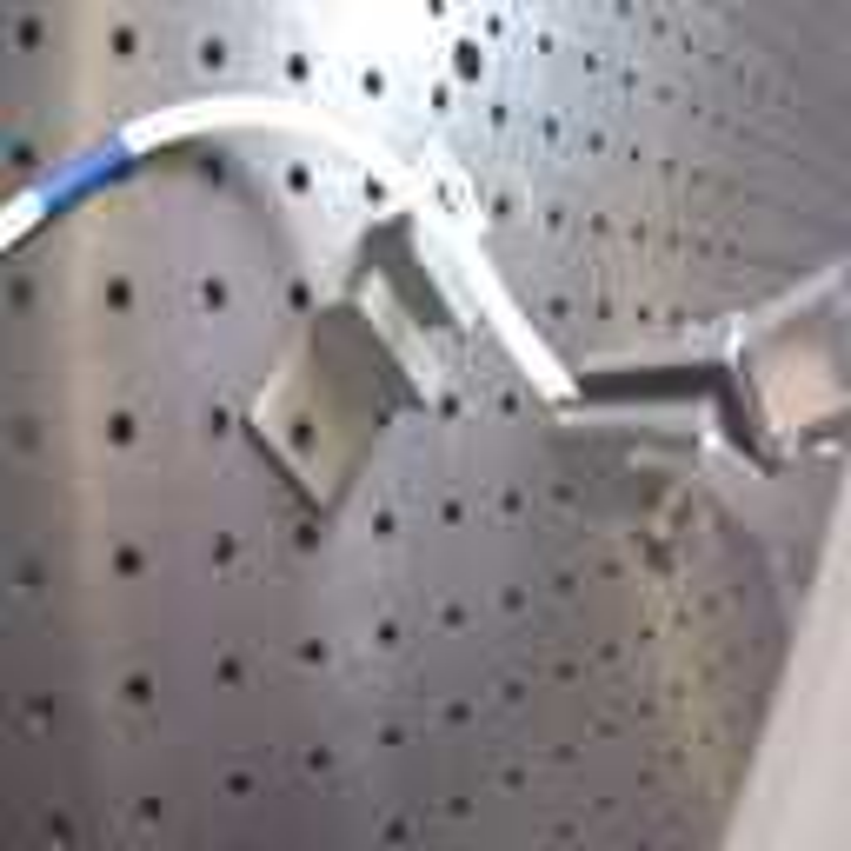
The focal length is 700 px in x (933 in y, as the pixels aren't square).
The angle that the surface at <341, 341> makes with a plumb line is 3°.
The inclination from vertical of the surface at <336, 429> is 88°.
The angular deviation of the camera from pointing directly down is 35°.
